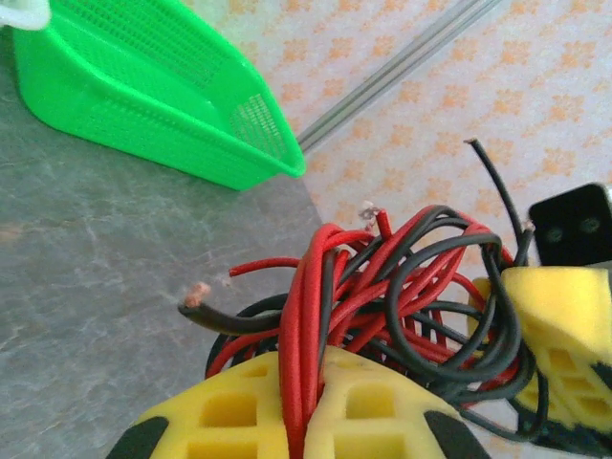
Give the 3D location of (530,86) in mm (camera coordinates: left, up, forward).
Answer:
(-408, 256, 663)

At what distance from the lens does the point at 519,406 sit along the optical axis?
0.508 feet

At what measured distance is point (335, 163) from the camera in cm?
85.5

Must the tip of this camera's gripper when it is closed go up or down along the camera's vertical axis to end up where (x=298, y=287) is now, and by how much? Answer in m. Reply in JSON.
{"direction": "up", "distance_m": 0.023}

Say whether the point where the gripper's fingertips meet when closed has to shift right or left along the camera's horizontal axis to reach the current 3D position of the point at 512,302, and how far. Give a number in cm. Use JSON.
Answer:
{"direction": "right", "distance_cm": 7.2}

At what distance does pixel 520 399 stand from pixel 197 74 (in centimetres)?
60.3

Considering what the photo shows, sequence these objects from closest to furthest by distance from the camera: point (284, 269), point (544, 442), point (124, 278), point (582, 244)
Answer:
1. point (544, 442)
2. point (582, 244)
3. point (124, 278)
4. point (284, 269)

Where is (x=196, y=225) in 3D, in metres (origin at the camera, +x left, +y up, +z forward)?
(0.123, 0.006, 0.442)

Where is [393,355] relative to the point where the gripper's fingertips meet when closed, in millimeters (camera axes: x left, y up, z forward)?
(-25, -1, 14)

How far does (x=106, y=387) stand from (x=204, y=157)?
264 millimetres

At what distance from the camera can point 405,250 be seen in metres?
0.114

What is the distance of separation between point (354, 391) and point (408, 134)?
0.766 m

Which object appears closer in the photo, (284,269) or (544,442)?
(544,442)

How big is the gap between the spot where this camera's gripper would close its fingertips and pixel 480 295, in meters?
0.081

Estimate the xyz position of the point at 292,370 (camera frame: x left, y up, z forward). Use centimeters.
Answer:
(0.2, -2.5, 6.7)

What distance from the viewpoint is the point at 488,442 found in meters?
0.617

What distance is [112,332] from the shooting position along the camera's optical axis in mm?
288

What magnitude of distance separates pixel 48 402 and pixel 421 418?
256mm

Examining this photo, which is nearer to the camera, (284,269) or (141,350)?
(141,350)

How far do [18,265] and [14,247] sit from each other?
0.015 meters

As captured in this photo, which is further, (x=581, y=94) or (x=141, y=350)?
(x=581, y=94)

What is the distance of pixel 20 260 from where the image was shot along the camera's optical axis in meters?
0.263

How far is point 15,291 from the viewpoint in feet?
0.821

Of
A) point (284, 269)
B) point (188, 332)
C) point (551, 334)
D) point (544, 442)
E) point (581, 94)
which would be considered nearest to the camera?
point (551, 334)

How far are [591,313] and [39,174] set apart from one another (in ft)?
1.229

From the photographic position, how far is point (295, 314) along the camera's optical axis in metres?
0.073

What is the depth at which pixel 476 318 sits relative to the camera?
0.137 meters
